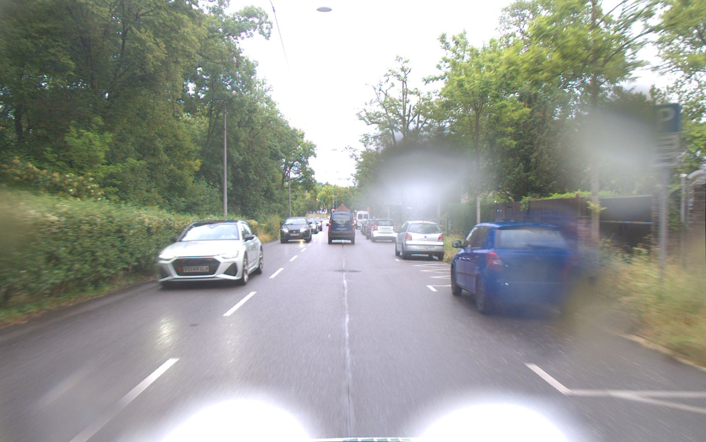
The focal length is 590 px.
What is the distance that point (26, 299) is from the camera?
10.5 m

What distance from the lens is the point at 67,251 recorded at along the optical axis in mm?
10466

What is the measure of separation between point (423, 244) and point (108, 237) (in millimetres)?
12717

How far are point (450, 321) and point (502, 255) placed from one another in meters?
1.42

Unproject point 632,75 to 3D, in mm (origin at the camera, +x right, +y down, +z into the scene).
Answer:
(5601, -2759, 12138)

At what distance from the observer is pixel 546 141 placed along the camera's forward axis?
29.4 meters

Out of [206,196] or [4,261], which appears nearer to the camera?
[4,261]

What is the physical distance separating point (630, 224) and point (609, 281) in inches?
311

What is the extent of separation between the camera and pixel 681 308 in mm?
7661

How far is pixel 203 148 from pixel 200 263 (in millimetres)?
44610

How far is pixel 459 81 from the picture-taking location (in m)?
19.8

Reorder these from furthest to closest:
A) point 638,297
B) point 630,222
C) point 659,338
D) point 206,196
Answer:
point 206,196 > point 630,222 > point 638,297 > point 659,338

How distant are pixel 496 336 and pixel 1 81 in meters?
24.5

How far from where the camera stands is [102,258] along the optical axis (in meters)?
12.1

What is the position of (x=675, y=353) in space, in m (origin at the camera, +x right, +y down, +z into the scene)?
(3.72, 1.52, 6.96)

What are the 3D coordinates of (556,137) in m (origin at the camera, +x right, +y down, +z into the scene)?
(10.08, -3.89, 30.30)

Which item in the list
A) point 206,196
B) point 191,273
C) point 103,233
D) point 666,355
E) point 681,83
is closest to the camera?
point 666,355

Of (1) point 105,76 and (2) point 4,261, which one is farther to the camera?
(1) point 105,76

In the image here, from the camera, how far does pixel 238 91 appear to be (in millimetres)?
54813

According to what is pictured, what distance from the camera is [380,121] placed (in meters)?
51.0

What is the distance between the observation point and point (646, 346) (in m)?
7.28

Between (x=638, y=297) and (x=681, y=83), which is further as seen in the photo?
(x=681, y=83)

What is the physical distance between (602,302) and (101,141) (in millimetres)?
24610
